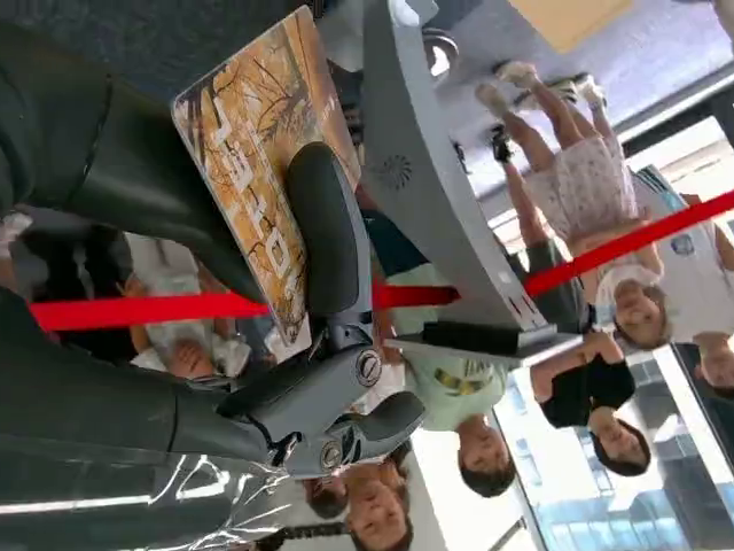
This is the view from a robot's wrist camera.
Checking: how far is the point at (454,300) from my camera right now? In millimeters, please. roughly 1222 mm
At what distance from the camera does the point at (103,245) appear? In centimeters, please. roughly 207.9 cm
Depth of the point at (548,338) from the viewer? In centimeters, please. roughly 121.8 cm
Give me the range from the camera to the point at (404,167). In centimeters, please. roughly 127.8 cm
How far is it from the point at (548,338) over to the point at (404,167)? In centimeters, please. roughly 54.9 cm
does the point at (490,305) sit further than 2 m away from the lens no
